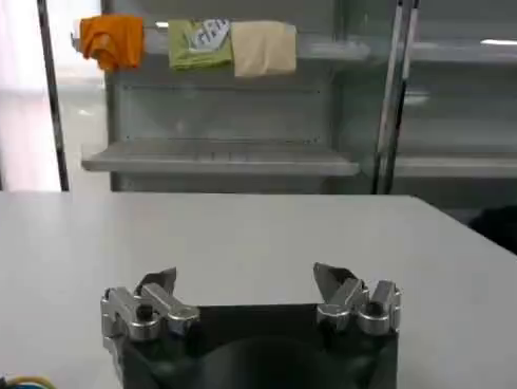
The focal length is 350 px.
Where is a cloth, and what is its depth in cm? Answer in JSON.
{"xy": [264, 39], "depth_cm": 103.5}
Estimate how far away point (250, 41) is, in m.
1.034
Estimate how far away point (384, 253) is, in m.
0.409
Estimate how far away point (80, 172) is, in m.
1.190
